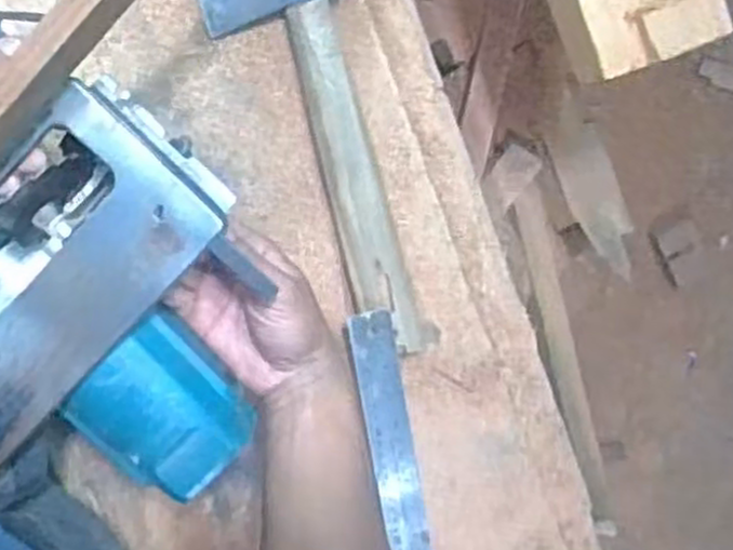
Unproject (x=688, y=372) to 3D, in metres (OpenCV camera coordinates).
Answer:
(0.592, 0.174, 1.761)

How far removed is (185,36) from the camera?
0.65 metres

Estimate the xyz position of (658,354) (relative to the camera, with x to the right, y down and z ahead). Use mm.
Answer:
(536, 141, 1741)

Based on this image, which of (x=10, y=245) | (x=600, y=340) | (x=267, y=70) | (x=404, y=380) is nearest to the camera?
(x=10, y=245)

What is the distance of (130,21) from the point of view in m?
0.63

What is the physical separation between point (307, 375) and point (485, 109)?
1.555ft

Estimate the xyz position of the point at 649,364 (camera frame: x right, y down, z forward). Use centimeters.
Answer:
(52.0, 16.0, 174.7)

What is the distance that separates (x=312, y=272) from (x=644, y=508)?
4.413 feet

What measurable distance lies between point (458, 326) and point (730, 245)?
114.4 cm

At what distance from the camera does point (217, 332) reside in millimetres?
550

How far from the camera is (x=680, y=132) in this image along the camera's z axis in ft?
5.57

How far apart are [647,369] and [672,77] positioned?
1.828ft

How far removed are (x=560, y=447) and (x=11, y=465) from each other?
483 millimetres

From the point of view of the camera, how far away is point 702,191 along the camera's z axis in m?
1.72

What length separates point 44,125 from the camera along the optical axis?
46.7 centimetres

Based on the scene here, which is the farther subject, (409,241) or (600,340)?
(600,340)

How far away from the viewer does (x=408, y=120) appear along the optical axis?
70.7 cm

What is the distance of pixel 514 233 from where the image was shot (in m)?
1.02

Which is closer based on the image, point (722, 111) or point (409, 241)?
point (409, 241)

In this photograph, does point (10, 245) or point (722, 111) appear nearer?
point (10, 245)

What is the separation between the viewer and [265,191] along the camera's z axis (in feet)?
2.23

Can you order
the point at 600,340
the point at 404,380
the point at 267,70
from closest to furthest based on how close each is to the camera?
the point at 267,70 < the point at 404,380 < the point at 600,340

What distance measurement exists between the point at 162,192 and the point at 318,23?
0.24m
